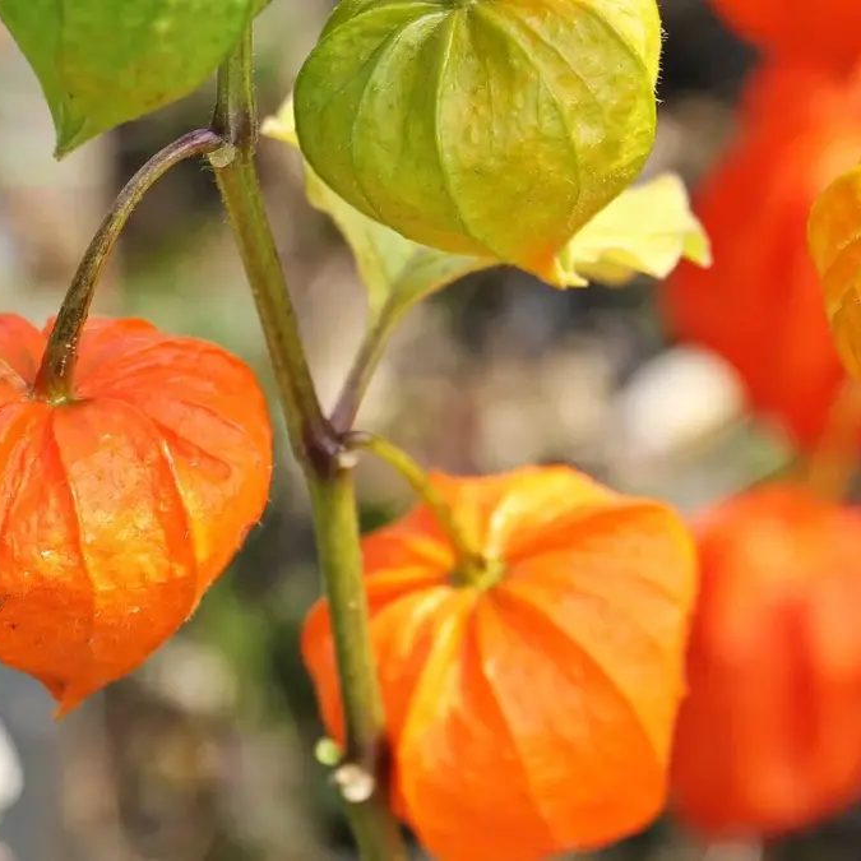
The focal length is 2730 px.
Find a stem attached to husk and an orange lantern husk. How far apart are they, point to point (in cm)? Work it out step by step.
Stem attached to husk: pixel (100, 258), depth ≈ 35.3 cm
Orange lantern husk: pixel (64, 489), depth ≈ 34.7 cm
Offset across the image ≈ 3.0 cm
Depth offset = 35.3 - 34.7 = 0.6 cm
Total distance = √(offset across the image² + depth offset²) = √(3.0² + 0.6²) = 3.1 cm
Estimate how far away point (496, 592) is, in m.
0.414
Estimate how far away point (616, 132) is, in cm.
33.7
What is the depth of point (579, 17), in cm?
33.6
